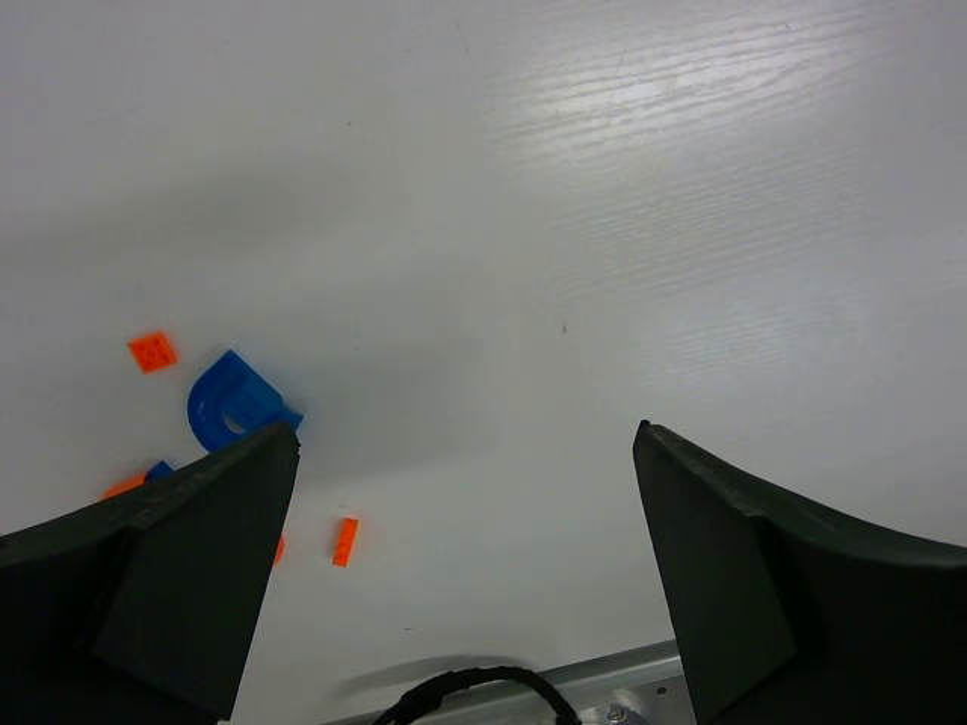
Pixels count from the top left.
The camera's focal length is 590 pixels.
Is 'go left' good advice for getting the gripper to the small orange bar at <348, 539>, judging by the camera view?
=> yes
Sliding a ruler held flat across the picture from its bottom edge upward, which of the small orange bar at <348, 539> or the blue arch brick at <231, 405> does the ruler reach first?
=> the small orange bar
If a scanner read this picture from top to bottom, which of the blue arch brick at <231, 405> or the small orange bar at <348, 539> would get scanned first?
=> the blue arch brick
